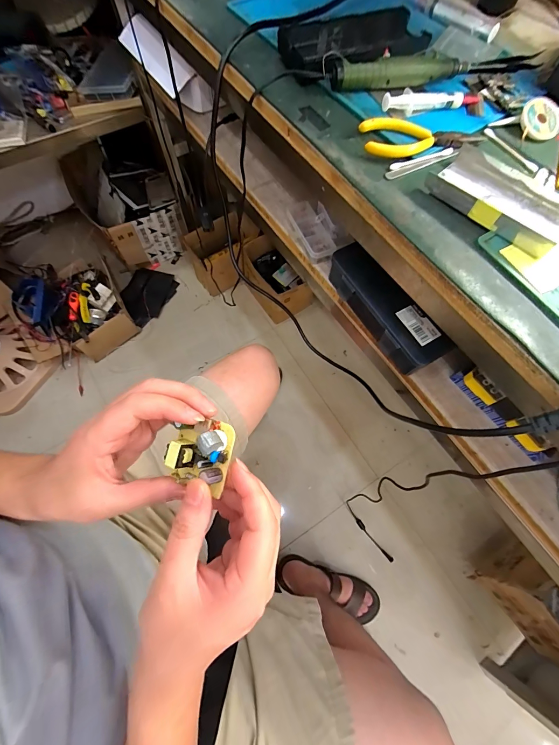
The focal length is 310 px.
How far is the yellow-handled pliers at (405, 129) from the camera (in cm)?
31.1
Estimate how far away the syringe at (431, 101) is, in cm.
33.2
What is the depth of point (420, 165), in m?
0.30
